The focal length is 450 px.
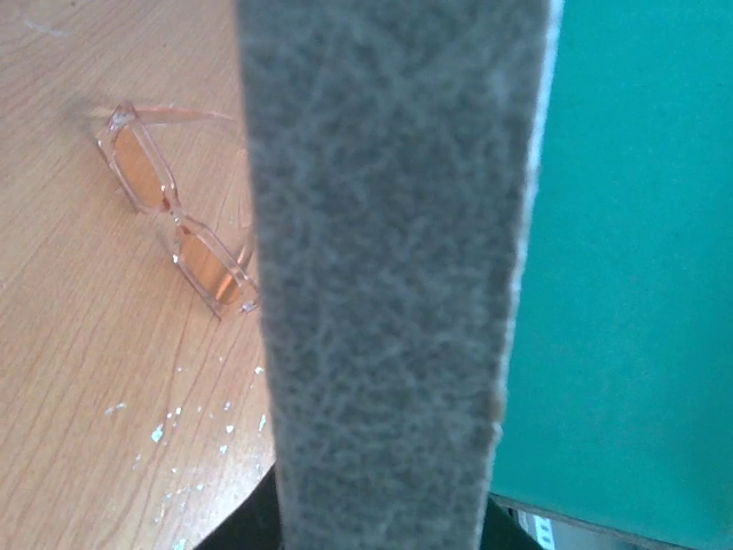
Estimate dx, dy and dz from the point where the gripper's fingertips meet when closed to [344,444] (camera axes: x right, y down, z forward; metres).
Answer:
(-0.003, -0.018, -0.049)

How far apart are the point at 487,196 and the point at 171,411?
9.98 inches

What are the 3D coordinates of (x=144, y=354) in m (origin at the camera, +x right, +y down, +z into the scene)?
(-0.122, 0.044, 0.250)

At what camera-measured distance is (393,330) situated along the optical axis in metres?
0.041

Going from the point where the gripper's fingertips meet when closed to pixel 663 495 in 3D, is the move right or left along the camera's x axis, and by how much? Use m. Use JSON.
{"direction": "right", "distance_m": 0.069}

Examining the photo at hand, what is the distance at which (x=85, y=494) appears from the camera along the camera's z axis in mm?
202

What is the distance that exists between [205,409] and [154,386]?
3.3cm

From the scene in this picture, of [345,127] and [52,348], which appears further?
[52,348]

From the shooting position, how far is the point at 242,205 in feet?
1.170

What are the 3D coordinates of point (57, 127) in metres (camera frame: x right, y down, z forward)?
(-0.185, -0.090, 0.269)

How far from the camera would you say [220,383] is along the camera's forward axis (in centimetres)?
27.7

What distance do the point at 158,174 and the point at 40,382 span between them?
127 millimetres

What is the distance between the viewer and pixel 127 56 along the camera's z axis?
0.335 m

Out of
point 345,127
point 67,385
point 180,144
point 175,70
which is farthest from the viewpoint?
point 175,70

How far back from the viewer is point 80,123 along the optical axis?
0.281 m

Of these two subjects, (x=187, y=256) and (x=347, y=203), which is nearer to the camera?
(x=347, y=203)

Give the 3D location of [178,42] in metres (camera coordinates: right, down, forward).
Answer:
(-0.160, -0.202, 0.384)

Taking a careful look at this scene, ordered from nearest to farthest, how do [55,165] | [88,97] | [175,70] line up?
1. [55,165]
2. [88,97]
3. [175,70]

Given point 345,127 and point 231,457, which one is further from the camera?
point 231,457

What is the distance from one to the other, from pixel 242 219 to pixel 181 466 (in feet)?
0.605

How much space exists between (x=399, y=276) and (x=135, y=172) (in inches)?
11.17

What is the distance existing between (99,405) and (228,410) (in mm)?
74

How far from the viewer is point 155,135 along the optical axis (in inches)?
12.67

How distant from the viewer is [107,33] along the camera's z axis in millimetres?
329

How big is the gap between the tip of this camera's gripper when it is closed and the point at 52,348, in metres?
0.196

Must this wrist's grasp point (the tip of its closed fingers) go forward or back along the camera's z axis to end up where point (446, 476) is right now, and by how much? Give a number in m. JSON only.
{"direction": "back", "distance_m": 0.049}

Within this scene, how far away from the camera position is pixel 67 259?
24.0 centimetres
